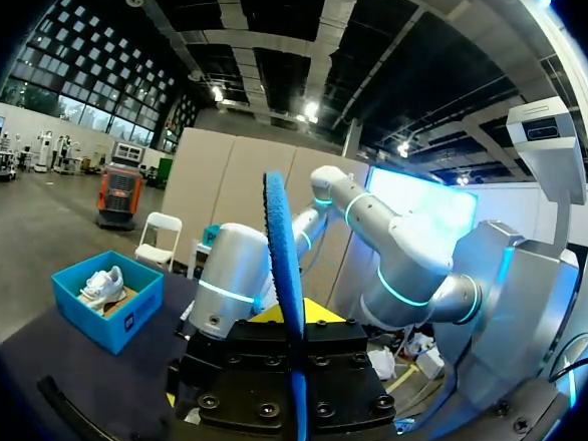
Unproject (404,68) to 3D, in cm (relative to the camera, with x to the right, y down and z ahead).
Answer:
(247.3, -341.9, 336.5)

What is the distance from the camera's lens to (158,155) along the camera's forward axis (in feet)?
18.766

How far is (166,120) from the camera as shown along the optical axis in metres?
6.113

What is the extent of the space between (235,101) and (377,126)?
523.7 centimetres

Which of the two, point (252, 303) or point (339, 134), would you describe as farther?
point (339, 134)

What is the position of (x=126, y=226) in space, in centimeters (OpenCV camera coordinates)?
(-293.5, 10.4, 287.7)

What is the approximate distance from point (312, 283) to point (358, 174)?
1265mm

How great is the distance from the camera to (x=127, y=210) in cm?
281.5

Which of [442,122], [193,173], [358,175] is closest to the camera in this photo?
[358,175]

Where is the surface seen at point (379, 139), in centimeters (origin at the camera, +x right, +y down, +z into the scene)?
(300.8, -284.1, 665.0)

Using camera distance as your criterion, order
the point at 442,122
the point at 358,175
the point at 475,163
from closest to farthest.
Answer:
the point at 358,175 → the point at 442,122 → the point at 475,163

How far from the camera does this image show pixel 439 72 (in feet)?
9.544

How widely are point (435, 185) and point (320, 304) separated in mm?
1717

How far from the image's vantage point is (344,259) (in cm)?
220.3

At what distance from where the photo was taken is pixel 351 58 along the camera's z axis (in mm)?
3865

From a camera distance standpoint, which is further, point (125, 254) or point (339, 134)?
point (339, 134)

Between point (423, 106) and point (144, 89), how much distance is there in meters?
8.480

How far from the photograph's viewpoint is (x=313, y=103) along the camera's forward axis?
19.942 ft

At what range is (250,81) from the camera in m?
5.697

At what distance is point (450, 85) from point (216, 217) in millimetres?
5457

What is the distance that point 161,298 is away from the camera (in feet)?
2.263

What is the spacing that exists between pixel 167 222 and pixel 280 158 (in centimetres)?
142.4

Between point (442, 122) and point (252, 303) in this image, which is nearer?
point (252, 303)
